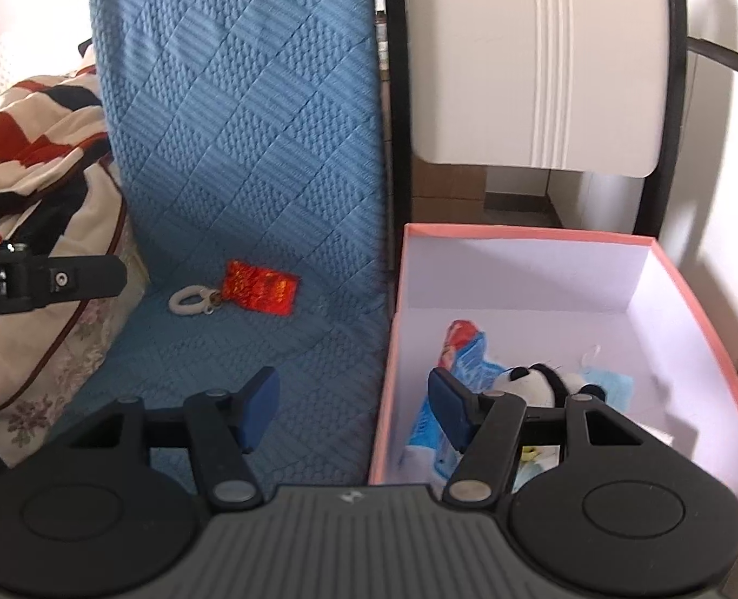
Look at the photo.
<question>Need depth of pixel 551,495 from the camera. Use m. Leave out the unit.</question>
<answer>0.055</answer>
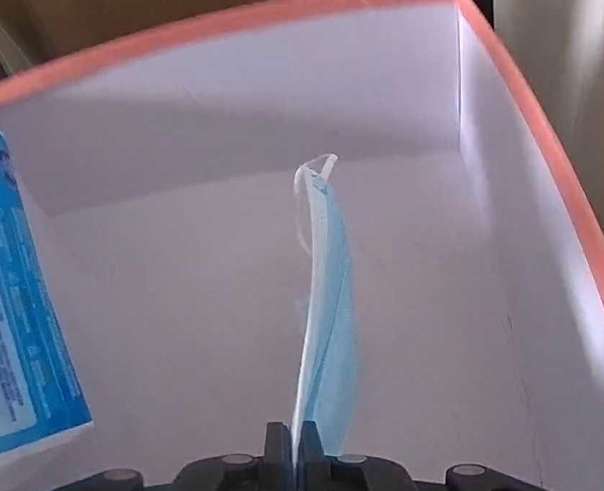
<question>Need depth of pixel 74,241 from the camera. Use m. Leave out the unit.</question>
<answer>0.342</answer>
